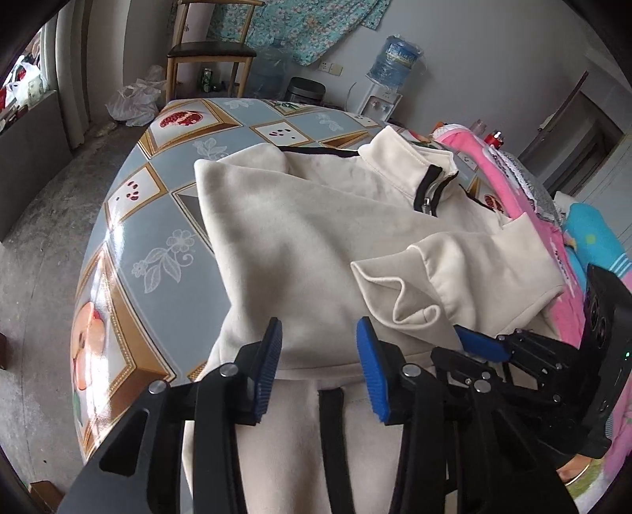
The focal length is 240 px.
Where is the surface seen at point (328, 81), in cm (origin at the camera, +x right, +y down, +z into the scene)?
(9.0, -132.6, 137.8)

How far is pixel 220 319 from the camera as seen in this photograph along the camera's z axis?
151 millimetres

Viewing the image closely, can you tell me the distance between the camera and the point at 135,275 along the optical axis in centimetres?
14.2

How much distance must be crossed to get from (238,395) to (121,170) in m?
0.286

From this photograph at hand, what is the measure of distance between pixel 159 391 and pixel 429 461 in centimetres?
8.5

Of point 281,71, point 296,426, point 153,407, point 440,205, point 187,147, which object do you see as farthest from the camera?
point 281,71

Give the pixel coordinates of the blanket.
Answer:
(529,206)

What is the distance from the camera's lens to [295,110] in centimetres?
33.9

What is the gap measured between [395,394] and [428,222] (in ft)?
0.737

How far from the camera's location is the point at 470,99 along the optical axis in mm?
1372

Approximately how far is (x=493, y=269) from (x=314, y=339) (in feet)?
0.665

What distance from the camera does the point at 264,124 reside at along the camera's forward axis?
292 millimetres

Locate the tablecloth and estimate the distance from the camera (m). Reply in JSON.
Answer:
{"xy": [157, 221], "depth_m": 0.169}

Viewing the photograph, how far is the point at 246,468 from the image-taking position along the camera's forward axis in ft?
0.327

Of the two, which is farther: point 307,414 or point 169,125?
point 169,125

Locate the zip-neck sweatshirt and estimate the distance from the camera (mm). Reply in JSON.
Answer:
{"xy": [316, 237], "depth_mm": 192}

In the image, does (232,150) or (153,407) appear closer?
(153,407)

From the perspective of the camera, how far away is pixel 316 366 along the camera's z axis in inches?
5.62

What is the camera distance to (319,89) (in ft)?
3.991

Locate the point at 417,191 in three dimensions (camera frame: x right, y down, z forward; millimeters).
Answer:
(126, -93, 275)
